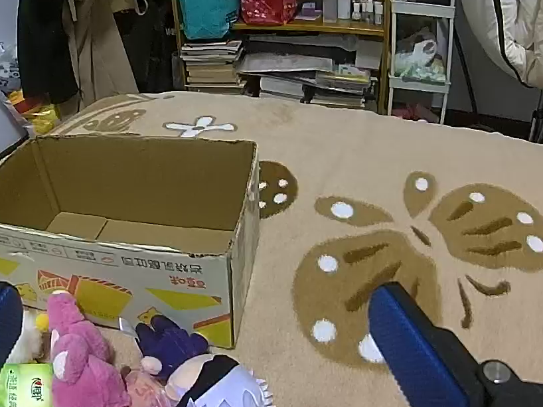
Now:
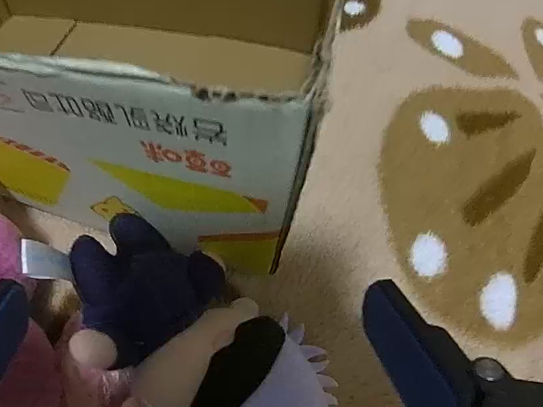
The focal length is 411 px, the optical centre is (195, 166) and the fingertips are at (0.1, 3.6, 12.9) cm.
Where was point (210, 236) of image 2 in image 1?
[199, 322]
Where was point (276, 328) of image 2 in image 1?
[233, 359]
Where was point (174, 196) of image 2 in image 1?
[181, 302]
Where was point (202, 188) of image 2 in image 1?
[194, 295]
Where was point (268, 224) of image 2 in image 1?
[223, 310]
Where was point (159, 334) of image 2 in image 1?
[178, 360]
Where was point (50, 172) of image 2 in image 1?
[121, 297]
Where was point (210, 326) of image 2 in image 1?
[201, 357]
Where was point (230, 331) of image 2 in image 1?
[210, 358]
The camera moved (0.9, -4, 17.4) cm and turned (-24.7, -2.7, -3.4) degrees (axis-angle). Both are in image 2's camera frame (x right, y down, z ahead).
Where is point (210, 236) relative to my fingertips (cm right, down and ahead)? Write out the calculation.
Match in image 1: (199, 322)
Lens distortion: too large to triangulate
Depth ≈ 14.6 cm
Right of the camera = (x − centre x) × depth / focal length = (210 − 195) × 14.6 / 411 = 0.5 cm
Down from the camera = (y − centre y) × depth / focal length = (236 − 166) × 14.6 / 411 = 2.5 cm
Offset = (right, down, depth) − fingertips = (0.5, 2.5, 14.6) − (0.1, 3.6, 12.9) = (0.4, -1.1, 1.7) cm
Is that point where the fingertips would close? no
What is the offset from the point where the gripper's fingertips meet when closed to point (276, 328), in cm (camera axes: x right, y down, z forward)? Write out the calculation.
Match in image 1: (233, 359)
Lens distortion: too large to triangulate
Depth ≈ 13.0 cm
Right of the camera ≈ 2.7 cm
Down from the camera ≈ 5.5 cm
Offset = (right, down, depth) − fingertips = (2.7, 5.5, 13.0) − (0.1, 3.6, 12.9) = (2.6, 1.9, 0.1) cm
Is that point where the fingertips would close? no
